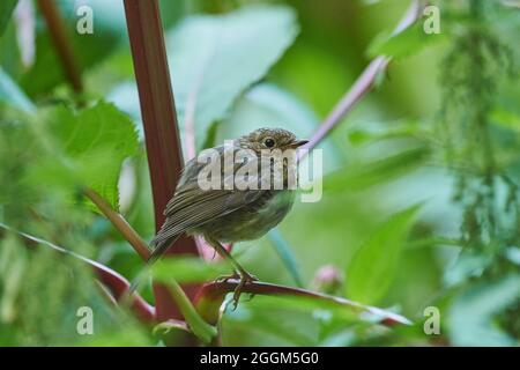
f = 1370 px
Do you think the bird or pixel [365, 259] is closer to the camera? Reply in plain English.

That's the bird.

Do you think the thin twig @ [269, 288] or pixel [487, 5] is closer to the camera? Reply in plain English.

That's the thin twig @ [269, 288].

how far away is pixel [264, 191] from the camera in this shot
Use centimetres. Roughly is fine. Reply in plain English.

Roughly 82 cm from the viewpoint.

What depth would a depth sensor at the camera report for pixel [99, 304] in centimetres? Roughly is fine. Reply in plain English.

Estimated at 82 cm.

